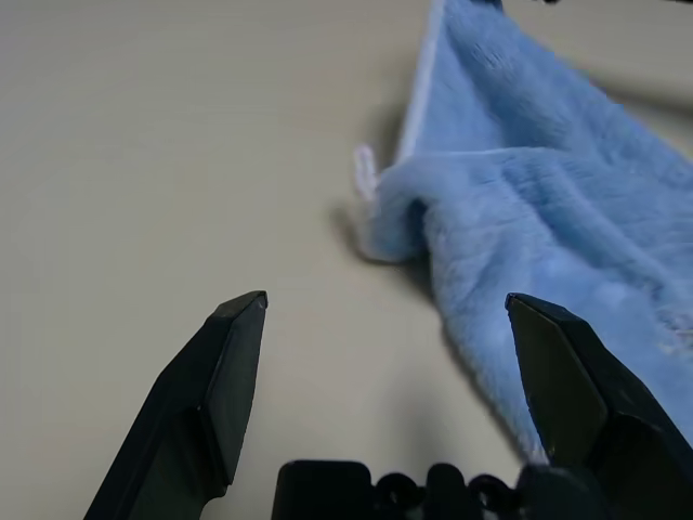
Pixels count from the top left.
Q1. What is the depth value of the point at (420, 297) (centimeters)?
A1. 20.3 centimeters

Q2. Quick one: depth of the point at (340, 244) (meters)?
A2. 0.222 meters

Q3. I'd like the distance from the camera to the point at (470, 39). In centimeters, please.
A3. 24.0 centimeters

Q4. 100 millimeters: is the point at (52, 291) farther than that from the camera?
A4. Yes

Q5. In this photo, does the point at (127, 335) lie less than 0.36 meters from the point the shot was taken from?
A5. Yes

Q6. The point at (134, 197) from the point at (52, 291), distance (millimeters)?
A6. 68 millimeters

